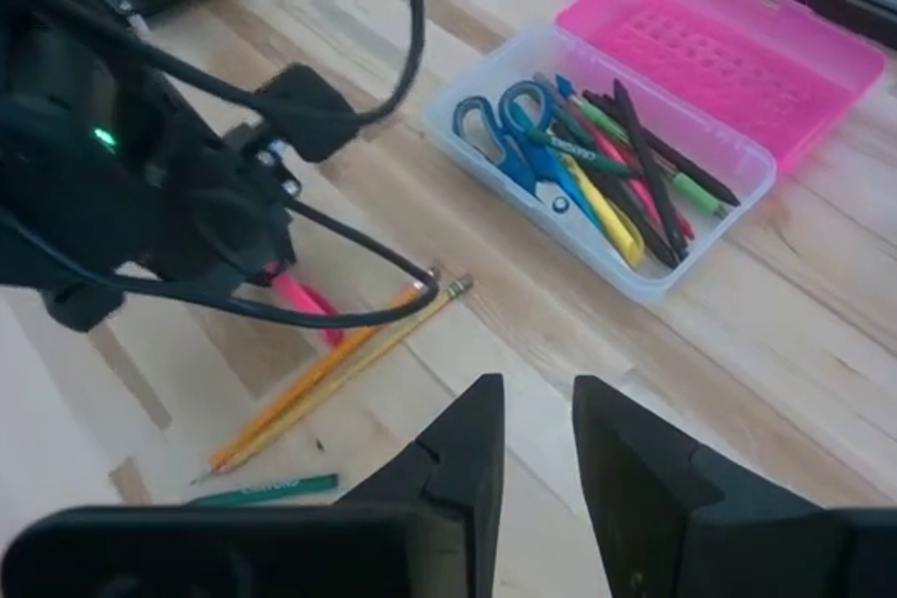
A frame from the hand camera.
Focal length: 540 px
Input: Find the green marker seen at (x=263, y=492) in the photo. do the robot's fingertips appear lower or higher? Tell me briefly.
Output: The robot's fingertips are higher in the photo.
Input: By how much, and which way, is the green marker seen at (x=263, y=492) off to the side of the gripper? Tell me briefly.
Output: About 13.7 centimetres left.
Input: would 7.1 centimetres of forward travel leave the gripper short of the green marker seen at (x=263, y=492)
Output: Yep
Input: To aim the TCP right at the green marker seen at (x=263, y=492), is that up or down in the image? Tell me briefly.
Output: Down, in the image.
